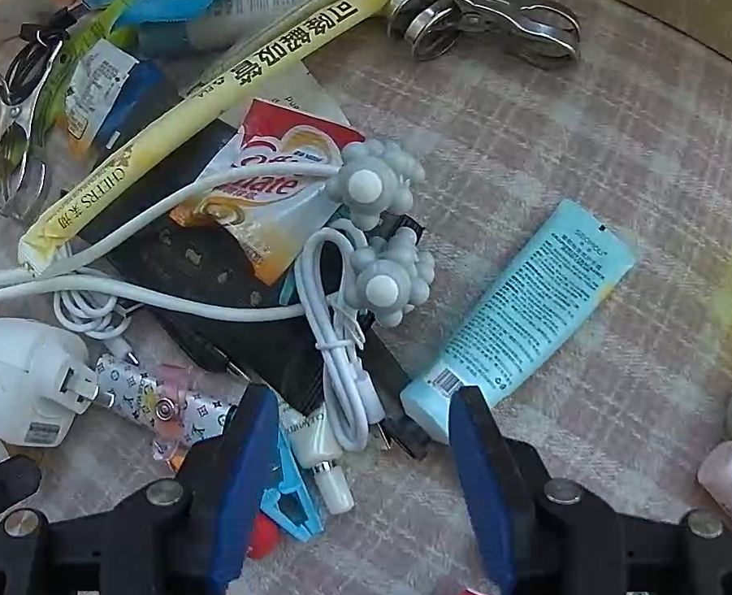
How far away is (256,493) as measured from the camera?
0.094 m

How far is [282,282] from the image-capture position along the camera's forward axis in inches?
6.70

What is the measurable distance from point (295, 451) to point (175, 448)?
0.174 ft

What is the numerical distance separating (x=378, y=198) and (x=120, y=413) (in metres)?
0.144

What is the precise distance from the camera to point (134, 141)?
17.1 centimetres

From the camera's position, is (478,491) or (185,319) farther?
(185,319)

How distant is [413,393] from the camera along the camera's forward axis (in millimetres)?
155

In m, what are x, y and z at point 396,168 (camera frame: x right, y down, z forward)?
(0.008, -0.036, 0.137)

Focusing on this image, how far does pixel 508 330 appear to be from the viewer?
16.1 centimetres

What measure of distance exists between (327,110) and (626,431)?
0.178 metres

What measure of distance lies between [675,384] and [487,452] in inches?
4.61

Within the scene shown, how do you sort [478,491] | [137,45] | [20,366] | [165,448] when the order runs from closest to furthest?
[478,491]
[20,366]
[165,448]
[137,45]

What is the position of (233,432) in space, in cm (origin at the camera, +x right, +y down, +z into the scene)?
(-2.7, 2.8, 9.8)

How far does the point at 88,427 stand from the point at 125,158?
0.400 feet

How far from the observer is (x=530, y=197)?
7.41 inches

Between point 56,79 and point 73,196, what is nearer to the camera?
point 73,196

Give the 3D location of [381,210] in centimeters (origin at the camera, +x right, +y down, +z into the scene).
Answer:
(0.4, -2.3, 12.8)

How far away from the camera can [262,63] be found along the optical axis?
0.179 m

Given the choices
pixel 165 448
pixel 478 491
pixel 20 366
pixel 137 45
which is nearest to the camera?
pixel 478 491

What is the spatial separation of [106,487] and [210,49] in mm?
215

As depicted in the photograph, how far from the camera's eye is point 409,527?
0.555ft

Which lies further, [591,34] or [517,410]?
[591,34]

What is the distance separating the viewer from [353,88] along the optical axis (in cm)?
21.3
